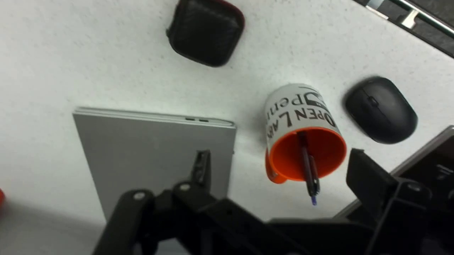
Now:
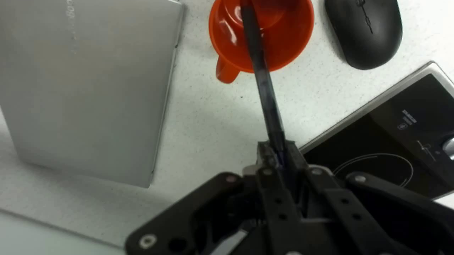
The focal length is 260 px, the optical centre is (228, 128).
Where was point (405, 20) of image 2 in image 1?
[417, 104]
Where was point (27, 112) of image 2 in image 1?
hidden
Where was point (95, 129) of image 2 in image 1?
hidden
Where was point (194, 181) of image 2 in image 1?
hidden
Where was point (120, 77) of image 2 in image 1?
hidden
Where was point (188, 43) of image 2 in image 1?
[240, 146]
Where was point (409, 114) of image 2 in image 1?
[444, 167]
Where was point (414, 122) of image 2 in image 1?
[451, 172]
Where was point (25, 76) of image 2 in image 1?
[121, 188]
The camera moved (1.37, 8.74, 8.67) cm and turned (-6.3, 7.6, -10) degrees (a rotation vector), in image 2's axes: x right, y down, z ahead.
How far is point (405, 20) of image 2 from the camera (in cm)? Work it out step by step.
Same point in image 1: (417, 104)
Lens distortion: small
Without the rotation = (417, 104) rotated by (6.3, -7.6, 10) degrees = (374, 106)
Disparity in y = 106 - 20 = 86 px
Pixels from centre = 106 - 128 = -22 px
Depth = (focal length * move down - pixels from centre * move ahead) / disparity = (260 * 8.74 - (-22) * 8.67) / 86 = (2272.4 - (-190.74)) / 86 = 2463.14 / 86 = 28.6 cm
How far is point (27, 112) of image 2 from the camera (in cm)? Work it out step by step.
Same point in image 1: hidden, so can't triangulate
Depth by eye ≈ 39.3 cm
